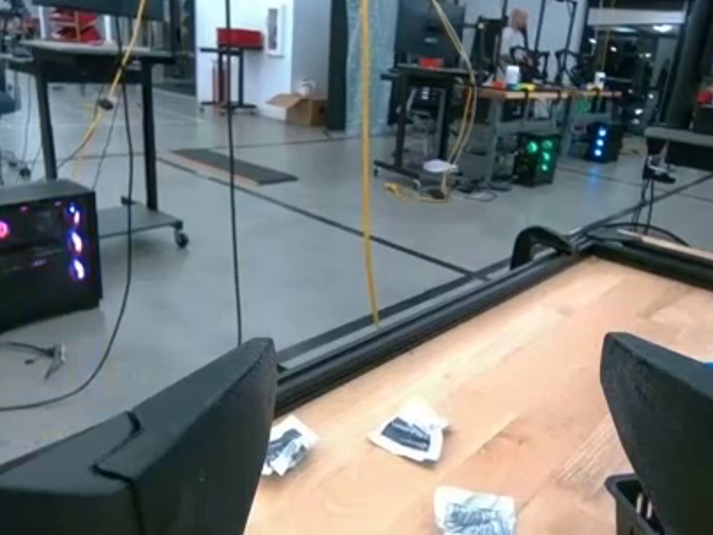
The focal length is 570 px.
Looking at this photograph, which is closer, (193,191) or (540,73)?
(193,191)

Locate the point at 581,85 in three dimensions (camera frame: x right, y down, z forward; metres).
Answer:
(1.711, -1.382, 4.228)

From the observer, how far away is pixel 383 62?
13.413 feet

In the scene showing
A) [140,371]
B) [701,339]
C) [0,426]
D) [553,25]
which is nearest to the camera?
[701,339]

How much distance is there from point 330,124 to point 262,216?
2.064 meters

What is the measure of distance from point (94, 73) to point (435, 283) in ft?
5.102

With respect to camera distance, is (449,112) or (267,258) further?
(449,112)

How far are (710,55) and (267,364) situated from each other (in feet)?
3.501

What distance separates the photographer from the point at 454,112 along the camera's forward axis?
3879mm

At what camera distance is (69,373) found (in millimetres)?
1619

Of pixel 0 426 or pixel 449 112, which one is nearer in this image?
pixel 0 426

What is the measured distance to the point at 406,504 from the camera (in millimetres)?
328

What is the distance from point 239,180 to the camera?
3.543 metres

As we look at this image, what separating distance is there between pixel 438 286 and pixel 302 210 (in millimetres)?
1066

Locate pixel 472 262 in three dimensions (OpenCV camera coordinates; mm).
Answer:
(514, -24, 2522)

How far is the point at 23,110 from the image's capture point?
345.7cm

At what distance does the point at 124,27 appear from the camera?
2495 mm

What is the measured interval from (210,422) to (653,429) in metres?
0.066

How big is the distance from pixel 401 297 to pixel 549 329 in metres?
1.628

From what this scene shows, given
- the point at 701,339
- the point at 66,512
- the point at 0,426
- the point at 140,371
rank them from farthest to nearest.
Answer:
1. the point at 140,371
2. the point at 0,426
3. the point at 701,339
4. the point at 66,512

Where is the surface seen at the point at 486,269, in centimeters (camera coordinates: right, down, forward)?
(56.6, 0.7, 247.0)

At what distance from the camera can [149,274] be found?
2254mm

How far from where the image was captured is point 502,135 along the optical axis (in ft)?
12.045
